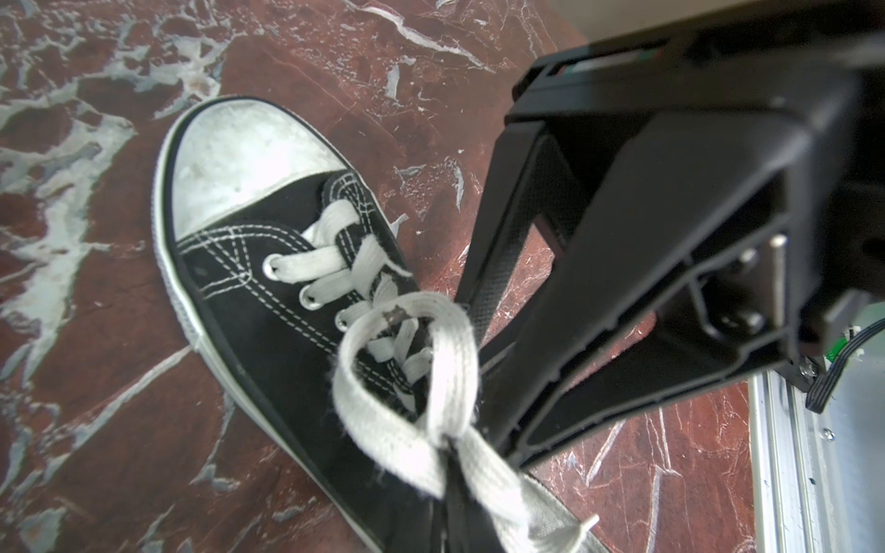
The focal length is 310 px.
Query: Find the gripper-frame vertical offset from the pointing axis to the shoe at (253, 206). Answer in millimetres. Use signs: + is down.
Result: -57
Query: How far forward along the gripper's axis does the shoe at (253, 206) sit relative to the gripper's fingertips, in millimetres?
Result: 55
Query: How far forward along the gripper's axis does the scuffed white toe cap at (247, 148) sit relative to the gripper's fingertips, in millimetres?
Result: 69
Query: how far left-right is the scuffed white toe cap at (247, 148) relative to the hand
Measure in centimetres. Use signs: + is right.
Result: -7.7
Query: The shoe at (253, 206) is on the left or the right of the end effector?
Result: left
